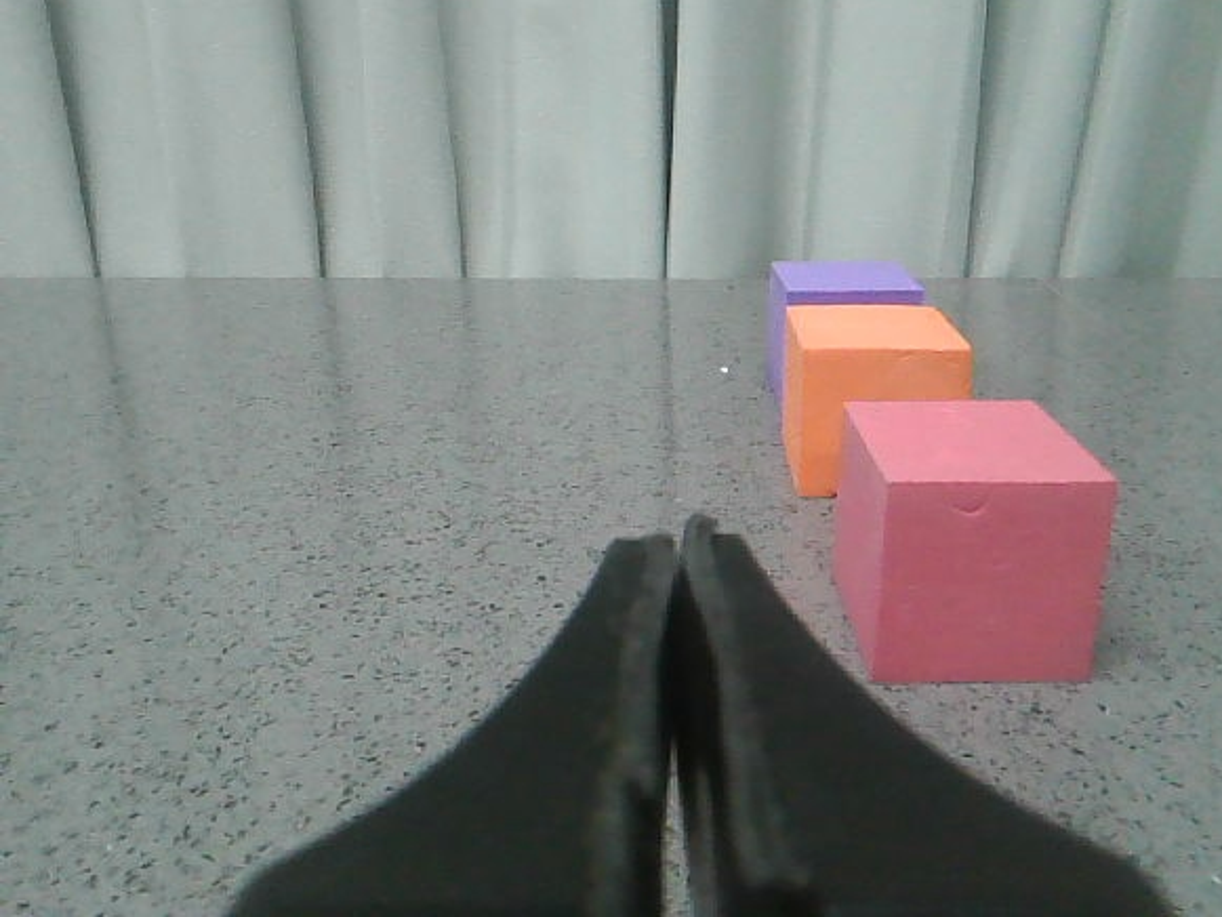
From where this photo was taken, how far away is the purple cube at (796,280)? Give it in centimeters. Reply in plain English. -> The purple cube at (796,280) is at a depth of 47.1 centimeters.
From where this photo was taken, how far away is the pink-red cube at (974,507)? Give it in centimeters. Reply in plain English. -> The pink-red cube at (974,507) is at a depth of 26.5 centimeters.
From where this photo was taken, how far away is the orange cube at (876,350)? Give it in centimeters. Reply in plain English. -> The orange cube at (876,350) is at a depth of 37.3 centimeters.
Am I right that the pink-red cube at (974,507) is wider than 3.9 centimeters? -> Yes.
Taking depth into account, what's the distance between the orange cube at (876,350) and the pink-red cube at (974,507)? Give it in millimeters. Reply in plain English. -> The real-world distance between the orange cube at (876,350) and the pink-red cube at (974,507) is approximately 116 millimeters.
